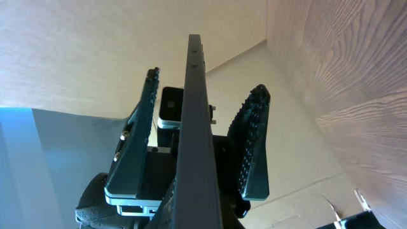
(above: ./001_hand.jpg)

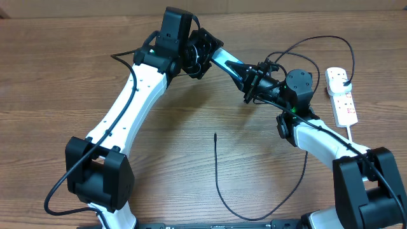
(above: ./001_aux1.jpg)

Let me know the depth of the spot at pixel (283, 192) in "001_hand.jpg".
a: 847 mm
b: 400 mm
a: 847 mm
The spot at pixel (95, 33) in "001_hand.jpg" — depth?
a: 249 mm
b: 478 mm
b: 478 mm
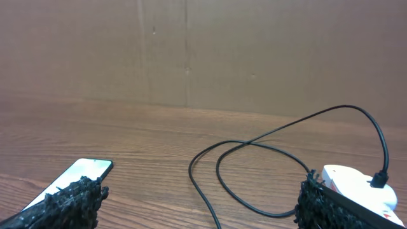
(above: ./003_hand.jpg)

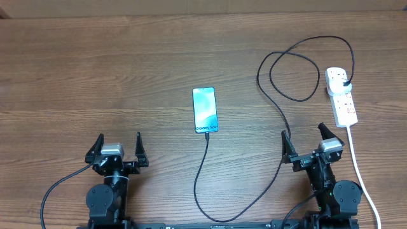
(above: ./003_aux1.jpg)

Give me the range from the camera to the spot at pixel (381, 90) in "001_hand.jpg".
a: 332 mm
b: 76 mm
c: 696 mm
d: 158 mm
a: 332 mm
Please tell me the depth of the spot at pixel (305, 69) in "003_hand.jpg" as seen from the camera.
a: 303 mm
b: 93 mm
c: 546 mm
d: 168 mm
c: 546 mm
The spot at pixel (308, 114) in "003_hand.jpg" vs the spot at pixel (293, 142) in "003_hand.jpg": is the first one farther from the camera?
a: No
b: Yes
b: Yes
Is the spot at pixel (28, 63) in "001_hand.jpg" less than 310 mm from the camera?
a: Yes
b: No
b: No
